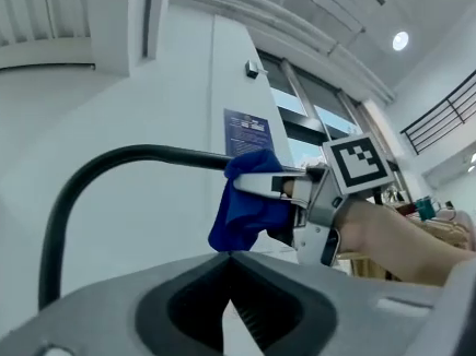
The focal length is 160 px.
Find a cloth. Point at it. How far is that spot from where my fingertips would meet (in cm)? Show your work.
Where the fingertips would meet: at (242, 250), depth ≈ 11.0 cm
Cloth: at (247, 199), depth ≈ 21.6 cm
Forward = object depth − fingertip depth = 21.6 − 11.0 = 10.6 cm
Right of the fingertips ≈ 1.5 cm
Down from the fingertips ≈ -2.1 cm
Total distance = √(forward² + right² + down²) = √(10.6² + 1.5² + (-2.1)²) = 10.9 cm
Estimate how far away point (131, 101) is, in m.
0.76
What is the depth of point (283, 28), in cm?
240.0
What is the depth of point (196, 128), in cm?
81.4
